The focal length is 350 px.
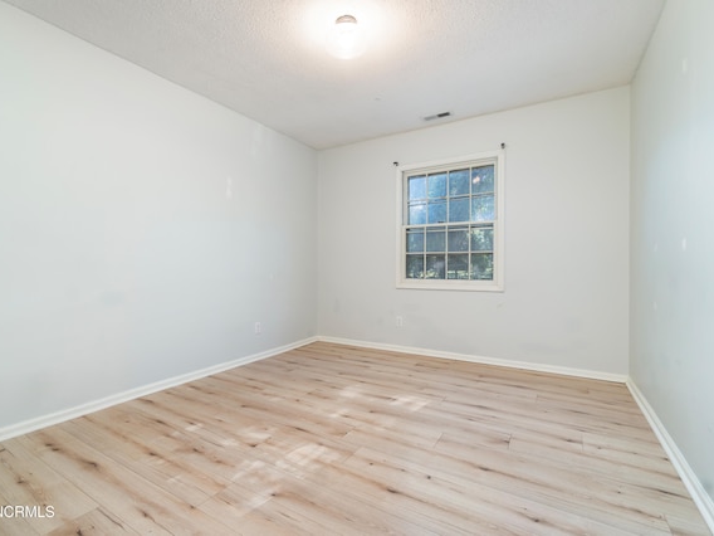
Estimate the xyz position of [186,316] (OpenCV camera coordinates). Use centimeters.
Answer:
(-155, 44, 310)

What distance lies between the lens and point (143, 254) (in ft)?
9.06

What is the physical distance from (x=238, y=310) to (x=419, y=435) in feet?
7.50

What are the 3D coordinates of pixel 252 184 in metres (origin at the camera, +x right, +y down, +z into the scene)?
(-1.17, -0.92, 3.80)

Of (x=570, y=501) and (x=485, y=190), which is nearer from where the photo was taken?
(x=570, y=501)

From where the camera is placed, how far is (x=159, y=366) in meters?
2.87

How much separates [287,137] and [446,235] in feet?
7.58

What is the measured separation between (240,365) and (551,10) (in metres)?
3.83

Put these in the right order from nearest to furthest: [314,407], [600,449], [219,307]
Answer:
[600,449] → [314,407] → [219,307]

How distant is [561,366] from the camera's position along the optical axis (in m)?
3.40

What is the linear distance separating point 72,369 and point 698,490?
3528 millimetres

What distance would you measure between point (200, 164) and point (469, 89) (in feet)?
8.49

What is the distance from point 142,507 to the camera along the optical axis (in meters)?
1.44

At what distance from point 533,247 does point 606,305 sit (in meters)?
0.80

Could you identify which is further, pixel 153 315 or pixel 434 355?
pixel 434 355

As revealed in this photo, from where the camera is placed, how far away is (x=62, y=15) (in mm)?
2161

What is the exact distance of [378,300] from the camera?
14.4 ft

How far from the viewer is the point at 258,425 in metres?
2.23

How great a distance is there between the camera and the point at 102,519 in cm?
136

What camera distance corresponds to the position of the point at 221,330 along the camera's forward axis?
3.43 meters

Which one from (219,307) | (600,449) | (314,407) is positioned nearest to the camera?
(600,449)

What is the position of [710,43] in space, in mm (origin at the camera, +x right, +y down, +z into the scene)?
(1534, -975, 1562)
